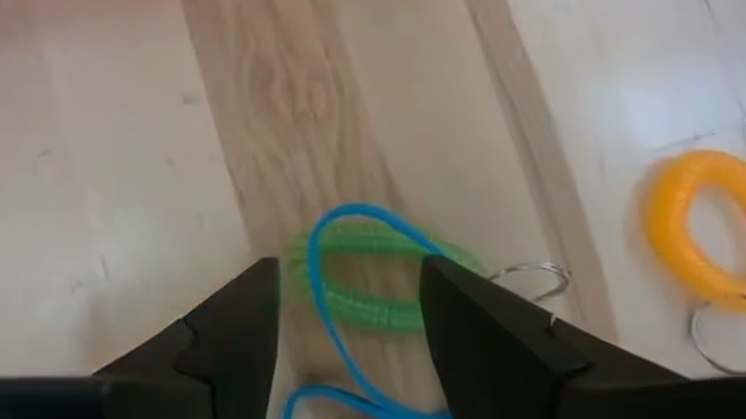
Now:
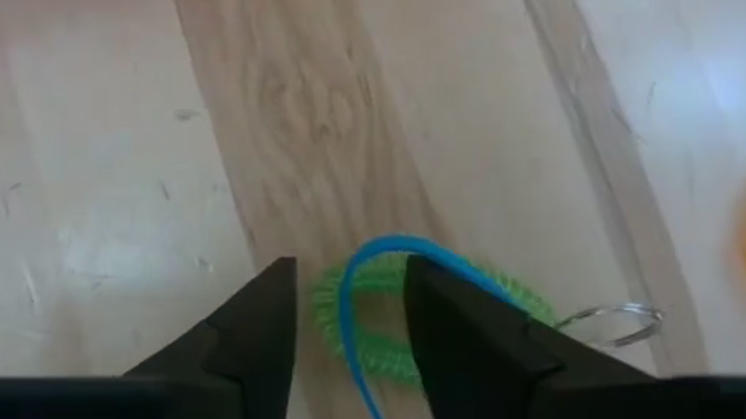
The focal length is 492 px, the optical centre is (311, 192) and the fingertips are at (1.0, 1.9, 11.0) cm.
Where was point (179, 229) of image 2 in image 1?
[182, 192]
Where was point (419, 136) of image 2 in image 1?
[383, 124]
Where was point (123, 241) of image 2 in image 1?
[136, 202]
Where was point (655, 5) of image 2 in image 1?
[579, 27]
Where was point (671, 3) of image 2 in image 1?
[592, 28]
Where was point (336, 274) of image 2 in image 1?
[309, 234]
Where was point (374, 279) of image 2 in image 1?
[342, 241]
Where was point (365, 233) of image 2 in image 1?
[335, 200]
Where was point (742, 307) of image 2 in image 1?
[640, 270]
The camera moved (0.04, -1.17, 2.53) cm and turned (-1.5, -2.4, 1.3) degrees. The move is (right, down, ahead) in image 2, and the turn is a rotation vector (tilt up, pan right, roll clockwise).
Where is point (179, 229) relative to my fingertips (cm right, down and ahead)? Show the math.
Same point in image 1: (182, 192)
Lens distortion: small
With the camera's turn undone = (182, 192) rotated by (1.5, 2.4, -1.3) degrees = (204, 182)
Shift in y = 182 - 229 = -47 px
Pixels from centre = 182 - 192 = -10 px
Depth = (focal length · move down - pixels from centre · move ahead) / shift = (492 · (-1.17) - (-10) · 2.53) / (-47) = (-575.64 - (-25.3)) / (-47) = -550.34 / (-47) = 11.7 cm
Right of the camera = (x - centre x) · depth / focal length = (179 - 311) · 11.7 / 492 = -3.1 cm
Down from the camera = (y - centre y) · depth / focal length = (229 - 192) · 11.7 / 492 = 0.9 cm
From the fingertips = (right, down, depth) - fingertips = (-3.1, 0.9, 11.7) - (1.0, 1.9, 11.0) = (-4.1, -1.0, 0.7) cm
Between the fingers? maybe
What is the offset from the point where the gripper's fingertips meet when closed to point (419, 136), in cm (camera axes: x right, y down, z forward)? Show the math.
Same point in image 1: (383, 124)
Lens distortion: small
With the camera's turn undone = (383, 124) rotated by (1.5, 2.4, -1.3) degrees = (403, 108)
Shift in y = 108 - 136 = -28 px
Pixels from centre = 108 - 192 = -84 px
Depth = (focal length · move down - pixels from centre · move ahead) / shift = (492 · (-1.17) - (-84) · 2.53) / (-28) = (-575.64 - (-212.52)) / (-28) = -363.12 / (-28) = 13.0 cm
Right of the camera = (x - centre x) · depth / focal length = (419 - 311) · 13.0 / 492 = 2.9 cm
Down from the camera = (y - centre y) · depth / focal length = (136 - 192) · 13.0 / 492 = -1.5 cm
From the fingertips = (right, down, depth) - fingertips = (2.9, -1.5, 13.0) - (1.0, 1.9, 11.0) = (1.9, -3.4, 2.0) cm
Between the fingers? no
